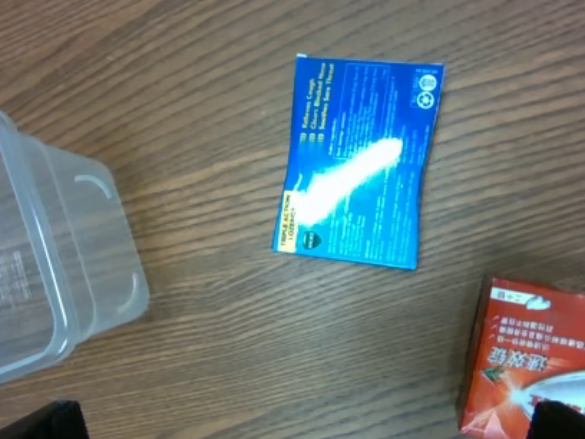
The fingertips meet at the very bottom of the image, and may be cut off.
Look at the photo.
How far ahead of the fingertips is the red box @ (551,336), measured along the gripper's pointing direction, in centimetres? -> 12.7 cm
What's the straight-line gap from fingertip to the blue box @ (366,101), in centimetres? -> 20.2 cm
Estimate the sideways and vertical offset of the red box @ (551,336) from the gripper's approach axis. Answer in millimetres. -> 128 mm to the right, 64 mm down
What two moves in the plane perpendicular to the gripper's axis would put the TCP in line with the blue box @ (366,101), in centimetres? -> 3.5 cm to the right, 4.3 cm up
